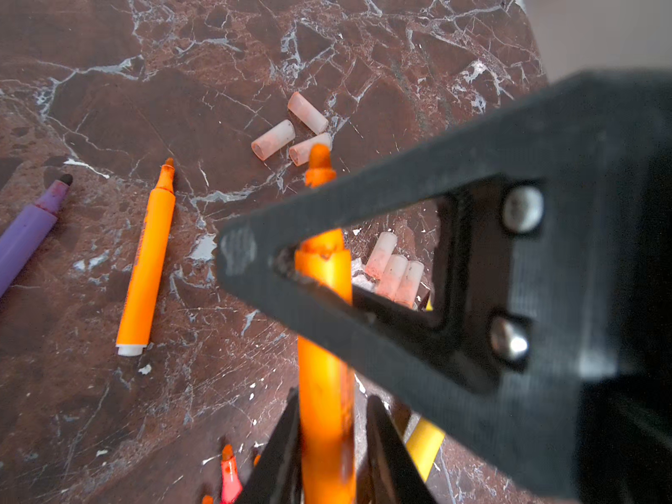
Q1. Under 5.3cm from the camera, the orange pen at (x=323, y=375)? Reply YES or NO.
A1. NO

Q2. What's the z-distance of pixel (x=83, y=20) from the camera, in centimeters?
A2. 21.7cm

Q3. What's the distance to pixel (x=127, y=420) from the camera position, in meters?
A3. 0.164m

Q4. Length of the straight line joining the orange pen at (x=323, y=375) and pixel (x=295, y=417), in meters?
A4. 0.019m

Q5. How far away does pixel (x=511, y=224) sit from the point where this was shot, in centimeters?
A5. 4.8cm

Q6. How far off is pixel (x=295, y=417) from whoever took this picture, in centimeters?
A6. 8.2cm

